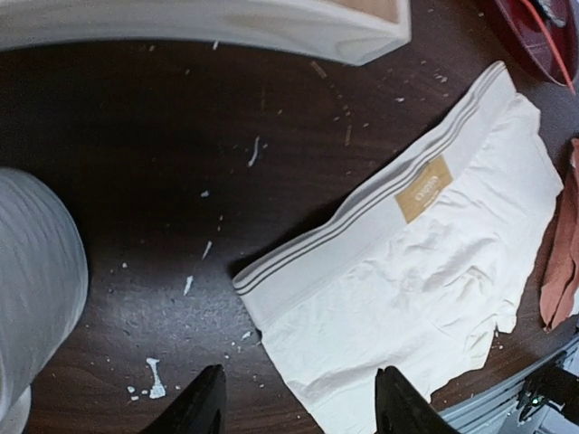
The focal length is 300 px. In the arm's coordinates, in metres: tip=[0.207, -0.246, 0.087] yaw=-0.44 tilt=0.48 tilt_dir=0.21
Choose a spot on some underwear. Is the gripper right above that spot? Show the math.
Underwear: at (407, 282)
Spot straight below the gripper: (250, 303)
Offset right in the picture ≈ 0.116 m
Offset up in the picture ≈ -0.007 m (measured in the arm's xy plane; from this camera angle, the point appears above the landing spot)
Picture right, in the arm's axes = (cos(yaw), sin(yaw)) = (cos(-0.44), sin(-0.44)) = (0.905, -0.426)
Picture up, in the arm's axes = (-sin(yaw), cos(yaw)) = (0.426, 0.905)
Move = offset right × picture right + offset up × picture up = 0.116 × (0.905, -0.426) + (-0.007) × (0.426, 0.905) = (0.102, -0.056) m
New position = tip + move = (0.207, -0.246) + (0.102, -0.056) = (0.309, -0.302) m
Distance to move = √(0.102² + (-0.056)²) = 0.116 m
Lined up (within 0.02 m)? 0.116 ≥ 0.02, so no
